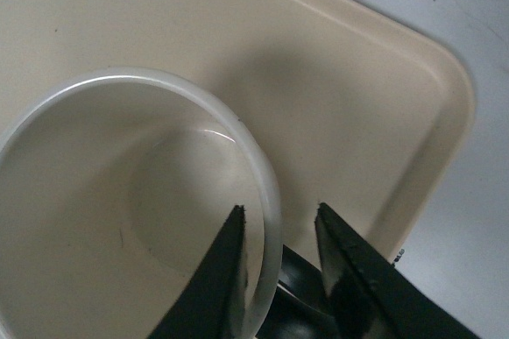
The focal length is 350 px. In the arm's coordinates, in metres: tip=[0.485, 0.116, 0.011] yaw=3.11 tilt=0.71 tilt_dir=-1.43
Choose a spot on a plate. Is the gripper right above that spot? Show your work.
Plate: pixel (333, 68)
Where the gripper would land: (264, 211)
Error right in the picture: about 0.031 m
Error up in the picture: about 0.070 m
Picture right, in the arm's axes = (cos(yaw), sin(yaw)) = (cos(3.11), sin(3.11)) = (-1.000, 0.032)
Picture up, in the arm's axes = (-sin(yaw), cos(yaw)) = (-0.032, -1.000)
Move = error right * picture right + error up * picture up = 0.031 * (-1.000, 0.032) + 0.070 * (-0.032, -1.000) = (-0.033, -0.069) m
New position = tip + move = (0.485, 0.116) + (-0.033, -0.069) = (0.452, 0.047) m
Length of the move = sqrt((-0.033)^2 + (-0.069)^2) = 0.076 m
Lined up (within 0.02 m)? 0.076 >= 0.02, so no
